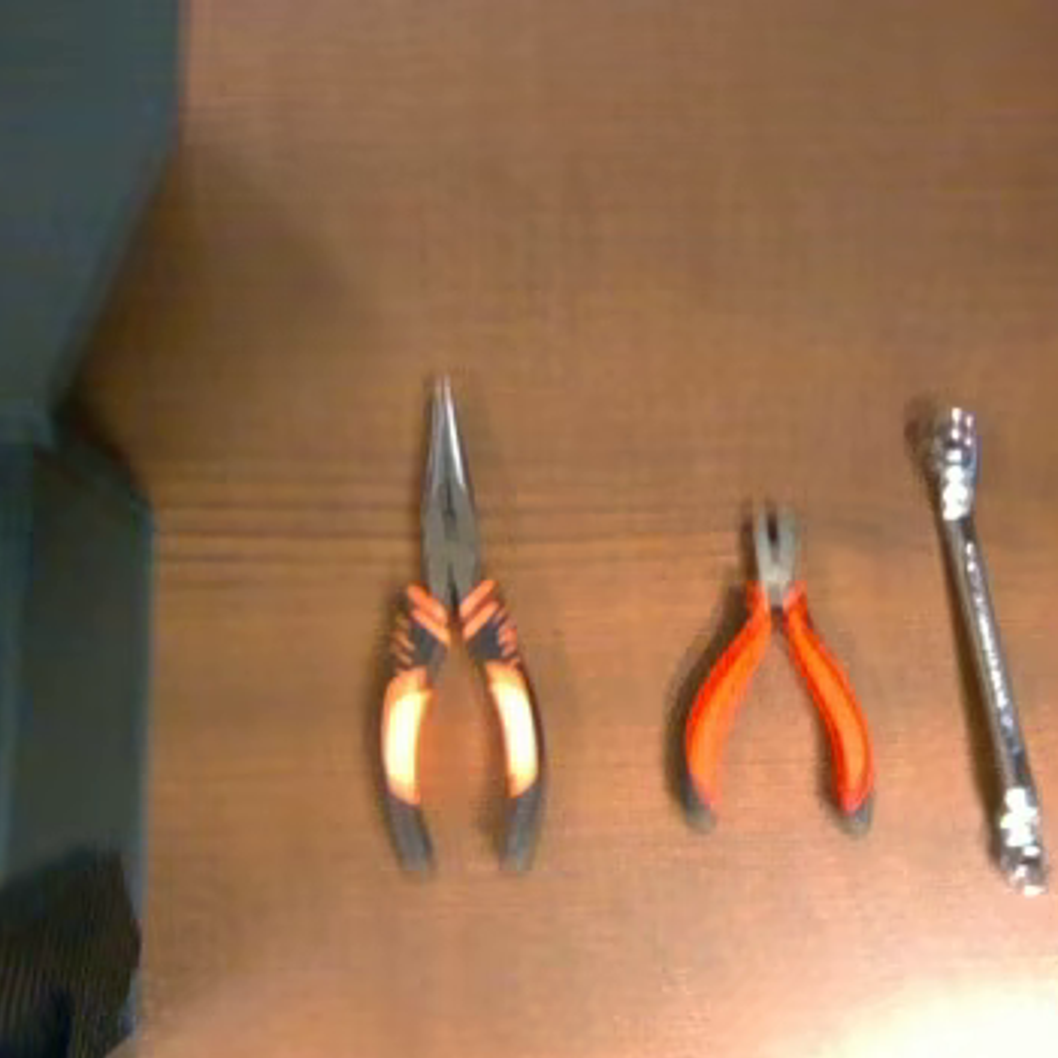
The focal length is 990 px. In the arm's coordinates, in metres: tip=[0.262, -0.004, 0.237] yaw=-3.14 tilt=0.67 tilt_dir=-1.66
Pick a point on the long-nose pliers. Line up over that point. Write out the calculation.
Long-nose pliers: pixel (451, 551)
Going straight down, the gripper lands at: (555, 812)
Gap right in the picture ≈ -0.038 m
Gap up in the picture ≈ 0.088 m
Picture right, in the arm's axes = (cos(yaw), sin(yaw)) = (cos(-3.14), sin(-3.14)) = (-1.000, -0.002)
Picture up, in the arm's axes = (-sin(yaw), cos(yaw)) = (0.002, -1.000)
Move = gap right * picture right + gap up * picture up = -0.038 * (-1.000, -0.002) + 0.088 * (0.002, -1.000) = (0.038, -0.088) m
Goal = tip + move = (0.262, -0.004) + (0.038, -0.088) = (0.300, -0.092) m
Length of the move = sqrt(0.038^2 + (-0.088)^2) = 0.096 m
Already lined up (within 0.02 m)? 0.096 >= 0.02, so no
